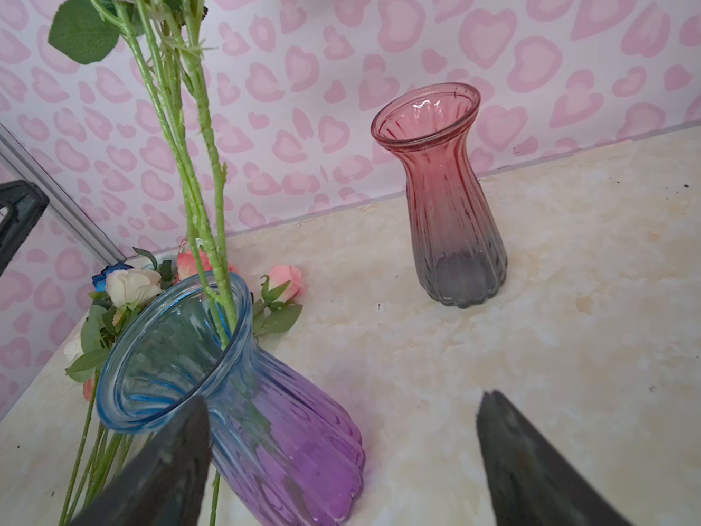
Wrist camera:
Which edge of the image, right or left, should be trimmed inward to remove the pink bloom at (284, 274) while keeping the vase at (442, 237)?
Left
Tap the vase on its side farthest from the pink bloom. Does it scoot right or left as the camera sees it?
Left
